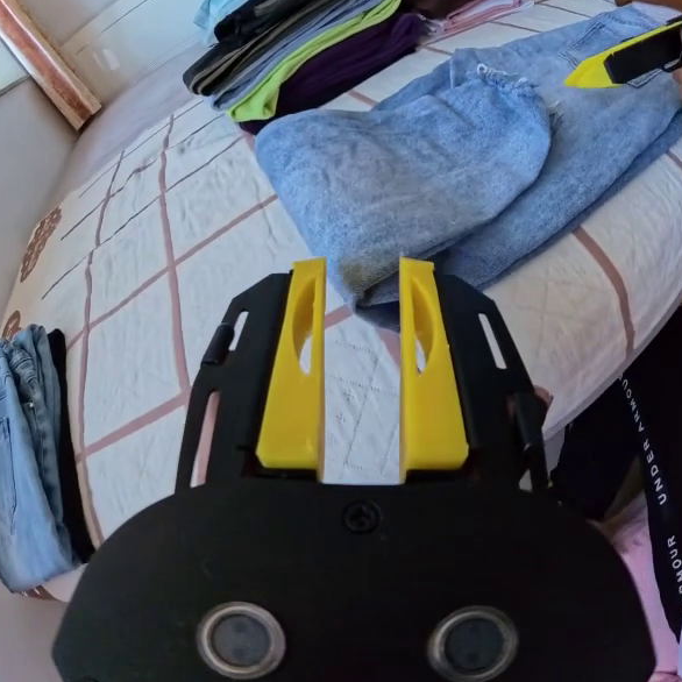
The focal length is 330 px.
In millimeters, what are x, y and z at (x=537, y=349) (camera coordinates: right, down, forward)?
(149, 13, 225)

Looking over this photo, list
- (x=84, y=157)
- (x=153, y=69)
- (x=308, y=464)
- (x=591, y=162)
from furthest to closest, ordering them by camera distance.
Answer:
1. (x=153, y=69)
2. (x=84, y=157)
3. (x=591, y=162)
4. (x=308, y=464)

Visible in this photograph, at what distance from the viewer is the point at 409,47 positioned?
1.363ft

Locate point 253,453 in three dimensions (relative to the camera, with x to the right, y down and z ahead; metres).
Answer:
(-0.019, 0.026, 0.071)

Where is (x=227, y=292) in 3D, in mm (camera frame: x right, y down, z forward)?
(-122, -48, 334)

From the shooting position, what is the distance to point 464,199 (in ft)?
0.787

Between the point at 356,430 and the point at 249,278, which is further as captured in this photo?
the point at 249,278

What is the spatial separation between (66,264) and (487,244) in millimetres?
766

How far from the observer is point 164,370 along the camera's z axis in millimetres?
322

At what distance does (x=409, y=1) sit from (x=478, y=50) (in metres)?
0.235

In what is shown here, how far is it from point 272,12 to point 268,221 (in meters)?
0.351

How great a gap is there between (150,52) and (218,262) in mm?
2002

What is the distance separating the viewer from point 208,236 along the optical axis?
15.31 inches

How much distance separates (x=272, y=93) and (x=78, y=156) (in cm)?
125.7

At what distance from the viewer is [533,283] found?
0.234 metres

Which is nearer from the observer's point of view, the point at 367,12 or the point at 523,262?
the point at 523,262

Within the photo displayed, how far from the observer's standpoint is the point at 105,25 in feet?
3.084

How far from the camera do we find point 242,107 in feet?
1.297

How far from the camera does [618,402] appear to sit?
0.343 m

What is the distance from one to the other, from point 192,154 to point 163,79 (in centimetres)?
109.8

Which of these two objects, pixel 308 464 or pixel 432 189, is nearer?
pixel 308 464

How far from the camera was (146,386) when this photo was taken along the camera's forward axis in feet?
1.060

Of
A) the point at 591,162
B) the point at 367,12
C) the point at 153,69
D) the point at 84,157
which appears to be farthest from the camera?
the point at 153,69
